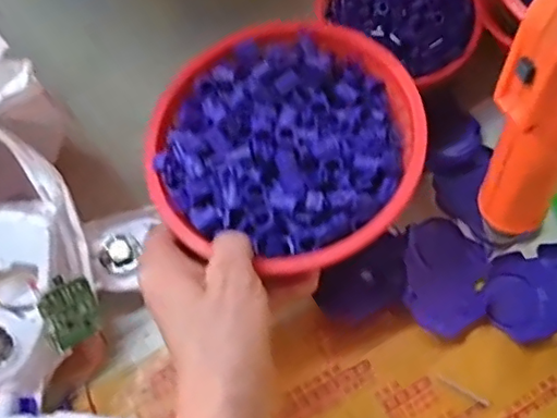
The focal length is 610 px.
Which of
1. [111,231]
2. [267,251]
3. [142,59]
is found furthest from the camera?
[142,59]

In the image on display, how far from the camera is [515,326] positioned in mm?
419

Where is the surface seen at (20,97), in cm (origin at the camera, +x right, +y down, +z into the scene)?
(-14.9, -6.6, 39.3)

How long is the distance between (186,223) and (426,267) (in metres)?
0.170

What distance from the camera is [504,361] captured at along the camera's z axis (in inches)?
16.26

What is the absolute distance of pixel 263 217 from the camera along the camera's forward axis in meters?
0.388

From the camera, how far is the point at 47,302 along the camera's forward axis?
0.417m

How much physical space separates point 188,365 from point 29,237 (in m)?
0.156

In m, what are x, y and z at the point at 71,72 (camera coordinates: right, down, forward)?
(-0.172, -0.117, 0.561)

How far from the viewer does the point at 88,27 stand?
565mm

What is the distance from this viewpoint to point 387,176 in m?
0.403

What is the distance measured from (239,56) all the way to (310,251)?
0.498 ft

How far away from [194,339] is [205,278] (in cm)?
3.3

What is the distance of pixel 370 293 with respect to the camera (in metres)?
0.449

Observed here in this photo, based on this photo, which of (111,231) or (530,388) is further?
(111,231)

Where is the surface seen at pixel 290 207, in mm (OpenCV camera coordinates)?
(9, -1, 386)

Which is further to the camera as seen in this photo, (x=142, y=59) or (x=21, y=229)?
(x=142, y=59)

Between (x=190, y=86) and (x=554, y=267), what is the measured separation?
29.3cm

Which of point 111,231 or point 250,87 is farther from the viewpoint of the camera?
point 111,231

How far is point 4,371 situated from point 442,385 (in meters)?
0.281

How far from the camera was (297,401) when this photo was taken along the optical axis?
427 mm

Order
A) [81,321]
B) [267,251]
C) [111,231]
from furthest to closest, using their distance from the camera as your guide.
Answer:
[111,231]
[81,321]
[267,251]

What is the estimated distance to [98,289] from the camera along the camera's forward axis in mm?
437
